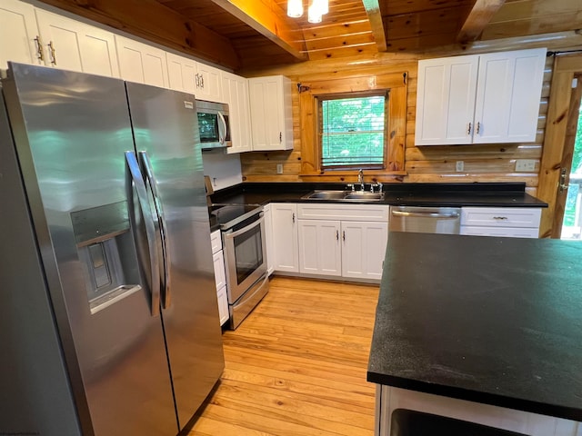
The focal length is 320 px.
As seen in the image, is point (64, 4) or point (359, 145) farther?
point (359, 145)

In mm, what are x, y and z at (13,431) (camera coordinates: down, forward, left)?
(863, 1289, 1119)

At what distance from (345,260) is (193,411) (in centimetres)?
200

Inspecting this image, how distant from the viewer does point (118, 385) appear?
1276mm

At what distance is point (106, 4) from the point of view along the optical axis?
2.10 metres

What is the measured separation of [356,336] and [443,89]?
2.30 m

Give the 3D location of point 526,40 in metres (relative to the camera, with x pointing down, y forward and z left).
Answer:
(-1.61, 2.89, -2.13)

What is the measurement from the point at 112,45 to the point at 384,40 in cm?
222

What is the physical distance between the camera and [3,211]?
3.34 ft

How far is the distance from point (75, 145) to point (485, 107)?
3.09m

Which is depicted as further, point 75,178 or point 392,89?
point 392,89

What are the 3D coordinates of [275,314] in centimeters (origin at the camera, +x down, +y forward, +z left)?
(87, 288, 14)

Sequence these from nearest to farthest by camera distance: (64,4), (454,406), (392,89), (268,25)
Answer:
1. (454,406)
2. (64,4)
3. (268,25)
4. (392,89)

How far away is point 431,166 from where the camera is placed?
3357 millimetres

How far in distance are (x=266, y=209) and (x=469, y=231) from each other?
192cm

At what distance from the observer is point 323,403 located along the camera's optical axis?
1.87 meters

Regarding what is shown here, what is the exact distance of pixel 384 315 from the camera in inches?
40.6

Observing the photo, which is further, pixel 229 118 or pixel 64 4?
pixel 229 118

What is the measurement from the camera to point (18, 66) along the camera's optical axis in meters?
0.93

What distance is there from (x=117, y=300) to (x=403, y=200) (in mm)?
2529

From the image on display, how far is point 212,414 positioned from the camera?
6.04 feet

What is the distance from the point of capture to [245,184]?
4.05 m

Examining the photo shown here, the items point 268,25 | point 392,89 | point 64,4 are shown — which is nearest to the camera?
point 64,4
